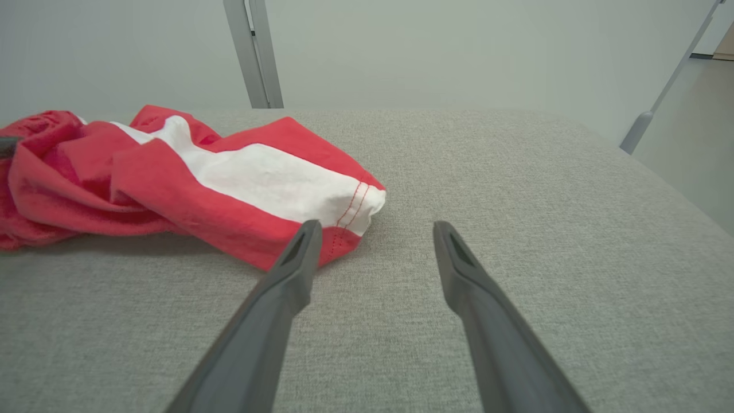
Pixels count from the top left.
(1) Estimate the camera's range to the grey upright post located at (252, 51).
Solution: Seen from the camera, the grey upright post located at (252, 51) lies at a depth of 59.0 cm.
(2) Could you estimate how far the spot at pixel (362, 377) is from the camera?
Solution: In camera coordinates, the spot at pixel (362, 377) has a depth of 13.4 cm.
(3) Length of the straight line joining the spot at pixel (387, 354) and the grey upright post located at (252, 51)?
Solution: A straight line from the spot at pixel (387, 354) to the grey upright post located at (252, 51) would be 65.0 cm long.
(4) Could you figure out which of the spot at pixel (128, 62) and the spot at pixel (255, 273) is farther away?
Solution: Checking the spot at pixel (128, 62) against the spot at pixel (255, 273), the farther from the camera turns out to be the spot at pixel (128, 62).
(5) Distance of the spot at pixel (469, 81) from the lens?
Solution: The depth of the spot at pixel (469, 81) is 65.6 cm.
